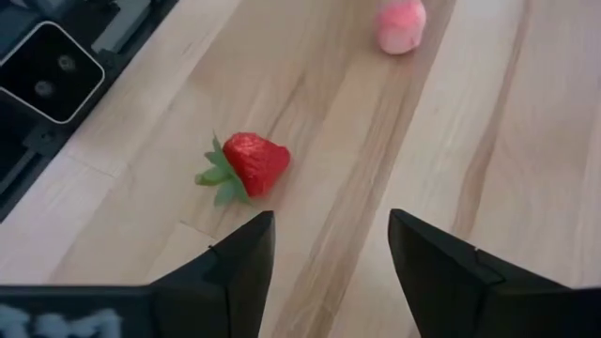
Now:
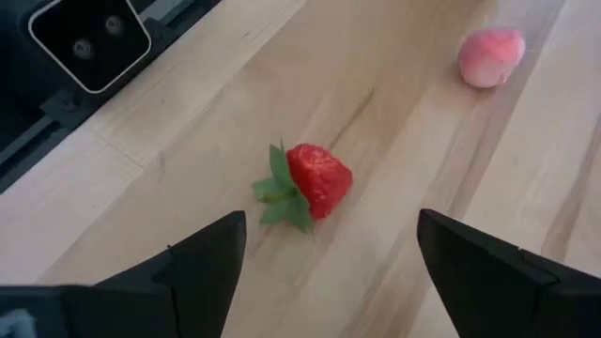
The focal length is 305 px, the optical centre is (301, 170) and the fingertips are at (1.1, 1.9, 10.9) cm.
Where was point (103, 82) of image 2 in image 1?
[69, 112]
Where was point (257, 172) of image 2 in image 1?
[205, 163]
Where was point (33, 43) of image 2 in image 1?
[0, 92]
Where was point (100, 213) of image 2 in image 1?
[85, 221]
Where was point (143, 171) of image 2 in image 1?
[116, 181]
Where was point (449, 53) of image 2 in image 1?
[367, 28]
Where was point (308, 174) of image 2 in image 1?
[240, 157]
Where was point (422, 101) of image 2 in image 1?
[347, 75]
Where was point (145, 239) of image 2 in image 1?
[126, 237]
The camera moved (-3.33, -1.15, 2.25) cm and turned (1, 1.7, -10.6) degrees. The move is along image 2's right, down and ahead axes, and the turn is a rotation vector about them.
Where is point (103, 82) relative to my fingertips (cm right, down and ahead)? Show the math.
Match in image 1: (69, 112)
Lens distortion: small
With the camera's turn undone = (69, 112) rotated by (-1, -1.7, 10.6) degrees = (70, 73)
Disparity in x = 70 - 103 = -33 px
Pixels from centre = 70 - 301 = -231 px
Depth = (focal length * move right - pixels from centre * move ahead) / disparity = (305 * (-3.33) - (-231) * 2.25) / (-33) = (-1015.65 - (-519.75)) / (-33) = -495.9 / (-33) = 15.0 cm
Right of the camera: about -9.9 cm
Down from the camera: about -4.4 cm
From the fingertips = (right, down, depth) - fingertips = (-9.9, -4.4, 15.0) - (1.1, 1.9, 10.9) = (-11.0, -6.3, 4.1) cm
Between the fingers? no
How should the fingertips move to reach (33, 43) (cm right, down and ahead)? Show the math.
Match in image 1: (0, 92)
Lens distortion: small
With the camera's turn undone = (0, 92) rotated by (-1, -1.7, 10.6) degrees = (3, 39)
Disparity in x = 3 - 33 = -30 px
Pixels from centre = 3 - 301 = -298 px
Depth = (focal length * move right - pixels from centre * move ahead) / disparity = (305 * (-3.33) - (-298) * 2.25) / (-30) = (-1015.65 - (-670.5)) / (-30) = -345.15 / (-30) = 11.5 cm
Right of the camera = (x - centre x) * depth / focal length = (33 - 301) * 11.5 / 305 = -10.1 cm
Down from the camera = (y - centre y) * depth / focal length = (43 - 170) * 11.5 / 305 = -4.8 cm
From the fingertips = (right, down, depth) - fingertips = (-10.1, -4.8, 11.5) - (1.1, 1.9, 10.9) = (-11.2, -6.7, 0.6) cm
Between the fingers? no
